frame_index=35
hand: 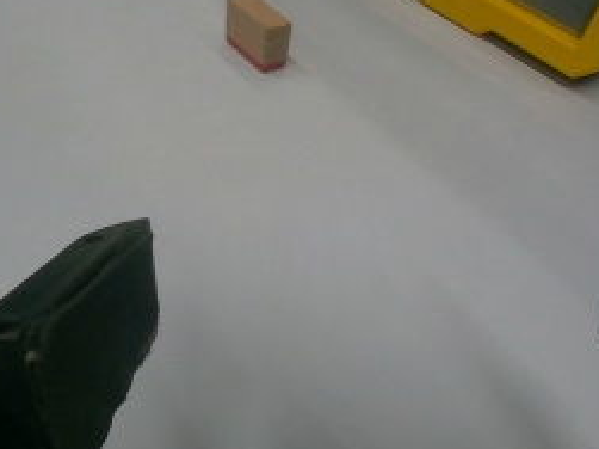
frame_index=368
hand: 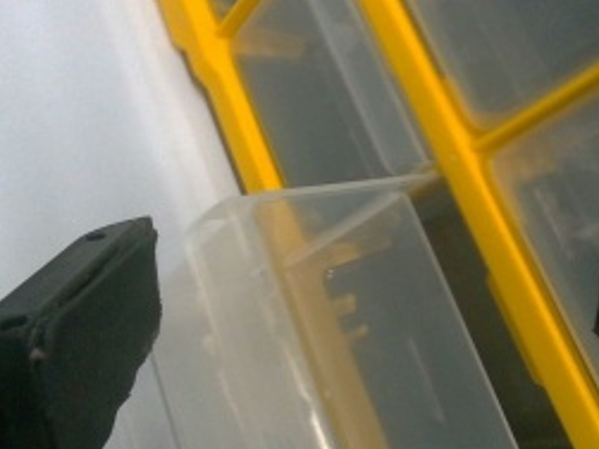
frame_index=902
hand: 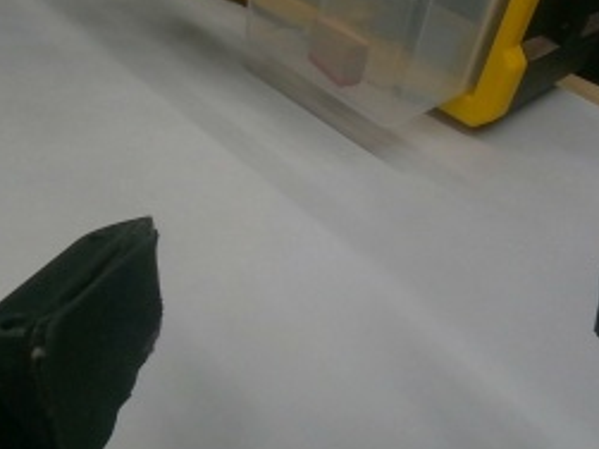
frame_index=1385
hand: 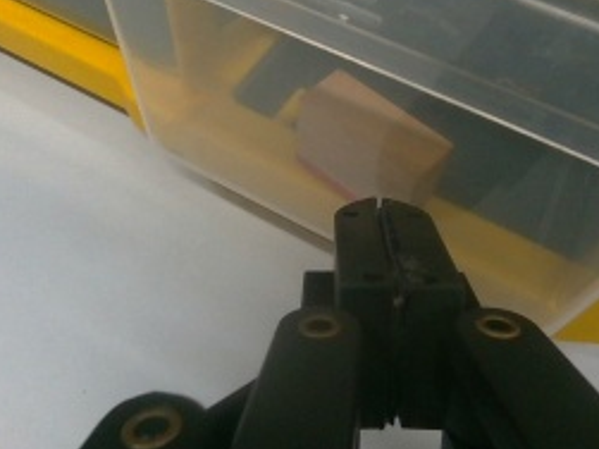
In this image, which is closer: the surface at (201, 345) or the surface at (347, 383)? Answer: the surface at (347, 383)
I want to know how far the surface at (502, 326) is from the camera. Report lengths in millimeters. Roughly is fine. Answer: 72 mm
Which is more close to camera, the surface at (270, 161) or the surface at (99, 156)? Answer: the surface at (270, 161)
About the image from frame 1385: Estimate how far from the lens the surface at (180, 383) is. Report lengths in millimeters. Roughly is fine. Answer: 135 mm
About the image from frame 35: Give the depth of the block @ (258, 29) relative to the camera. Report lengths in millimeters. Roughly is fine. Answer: 245 mm
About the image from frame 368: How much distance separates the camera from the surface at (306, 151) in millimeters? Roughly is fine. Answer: 233 mm
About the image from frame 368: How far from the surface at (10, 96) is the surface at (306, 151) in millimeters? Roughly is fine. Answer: 123 mm
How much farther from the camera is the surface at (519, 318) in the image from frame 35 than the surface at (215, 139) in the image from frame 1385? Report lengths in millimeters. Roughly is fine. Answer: 40 mm
